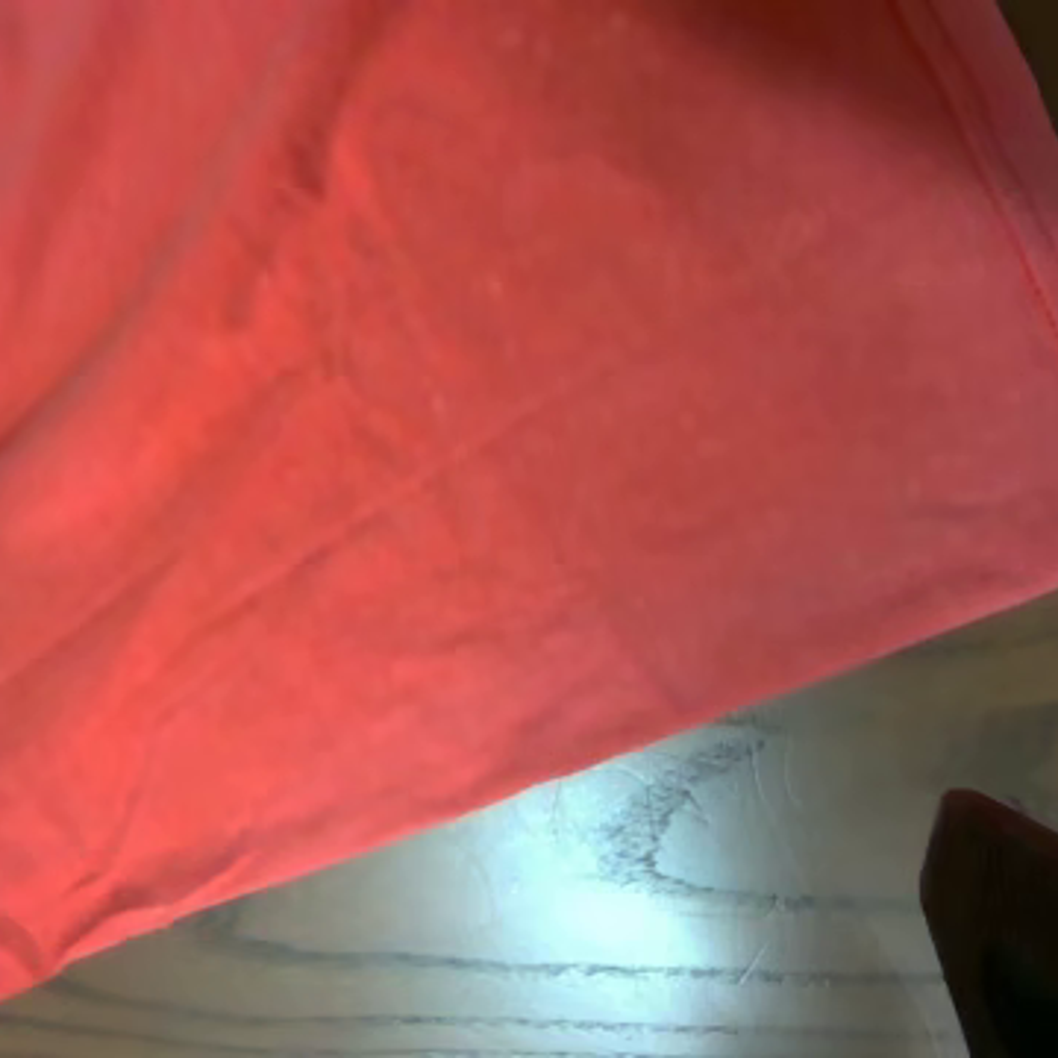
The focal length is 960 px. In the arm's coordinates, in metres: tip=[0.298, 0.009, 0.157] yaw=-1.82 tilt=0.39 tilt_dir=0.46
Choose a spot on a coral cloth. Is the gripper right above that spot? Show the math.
Coral cloth: pixel (251, 412)
Spot straight below the gripper: (610, 571)
Error right in the picture ≈ -0.104 m
Error up in the picture ≈ 0.042 m
Picture right, in the arm's axes = (cos(yaw), sin(yaw)) = (cos(-1.82), sin(-1.82)) = (-0.247, -0.969)
Picture up, in the arm's axes = (-sin(yaw), cos(yaw)) = (0.969, -0.247)
Move = error right * picture right + error up * picture up = -0.104 * (-0.247, -0.969) + 0.042 * (0.969, -0.247) = (0.066, 0.090) m
New position = tip + move = (0.298, 0.009) + (0.066, 0.090) = (0.364, 0.099) m
Length of the move = sqrt(0.066^2 + 0.090^2) = 0.112 m
Lined up (within 0.02 m)? 0.112 >= 0.02, so no
